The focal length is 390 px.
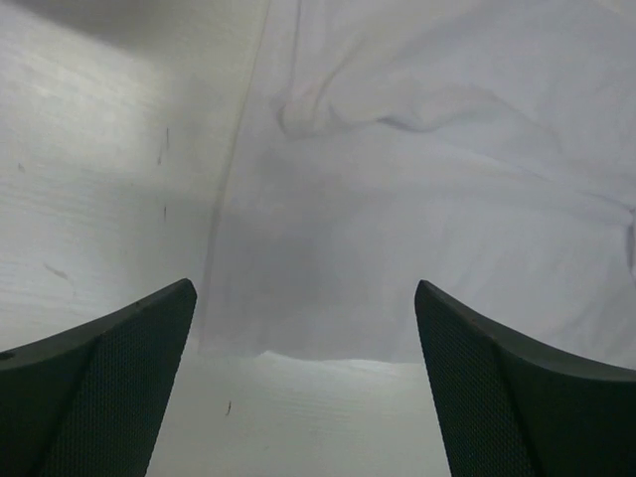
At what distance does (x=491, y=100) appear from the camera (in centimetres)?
28.3

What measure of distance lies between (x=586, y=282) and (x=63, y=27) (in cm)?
45.0

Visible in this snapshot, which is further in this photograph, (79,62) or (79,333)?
(79,62)

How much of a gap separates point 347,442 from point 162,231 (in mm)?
230

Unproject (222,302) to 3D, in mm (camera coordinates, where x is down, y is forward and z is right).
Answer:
(40, 256, -63)

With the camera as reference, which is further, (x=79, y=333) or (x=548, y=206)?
(x=548, y=206)

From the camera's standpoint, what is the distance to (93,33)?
19.5cm

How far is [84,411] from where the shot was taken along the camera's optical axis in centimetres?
8.0

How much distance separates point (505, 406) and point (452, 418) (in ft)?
0.109

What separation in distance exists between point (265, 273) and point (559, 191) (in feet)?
0.849

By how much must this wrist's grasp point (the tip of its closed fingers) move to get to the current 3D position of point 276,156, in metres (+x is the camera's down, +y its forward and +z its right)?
(-0.070, 0.093, -0.020)

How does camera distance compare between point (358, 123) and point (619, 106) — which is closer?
point (358, 123)

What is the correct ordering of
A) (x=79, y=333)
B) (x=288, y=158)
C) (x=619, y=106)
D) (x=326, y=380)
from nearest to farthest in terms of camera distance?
(x=79, y=333), (x=288, y=158), (x=326, y=380), (x=619, y=106)

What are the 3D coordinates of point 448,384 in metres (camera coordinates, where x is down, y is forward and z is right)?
(0.040, 0.110, 0.037)

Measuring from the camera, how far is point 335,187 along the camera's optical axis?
0.261 metres

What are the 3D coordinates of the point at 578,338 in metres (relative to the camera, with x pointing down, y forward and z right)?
(0.098, 0.392, 0.265)

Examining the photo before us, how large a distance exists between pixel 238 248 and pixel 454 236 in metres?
0.167

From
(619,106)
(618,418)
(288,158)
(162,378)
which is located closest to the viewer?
(618,418)

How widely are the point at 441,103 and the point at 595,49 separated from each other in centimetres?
14.6

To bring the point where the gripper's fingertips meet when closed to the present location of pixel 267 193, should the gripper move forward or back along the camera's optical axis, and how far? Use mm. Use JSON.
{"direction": "forward", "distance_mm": 97}

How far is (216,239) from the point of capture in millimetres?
244

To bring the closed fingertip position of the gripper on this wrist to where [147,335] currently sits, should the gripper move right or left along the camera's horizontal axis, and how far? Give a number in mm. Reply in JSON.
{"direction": "left", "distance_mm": 42}

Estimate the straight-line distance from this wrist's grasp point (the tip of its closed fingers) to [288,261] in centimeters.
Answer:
11.5

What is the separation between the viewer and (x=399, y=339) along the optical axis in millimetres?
314

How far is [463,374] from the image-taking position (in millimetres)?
99

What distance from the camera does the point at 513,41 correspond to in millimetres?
276

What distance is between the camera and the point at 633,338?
42.5cm
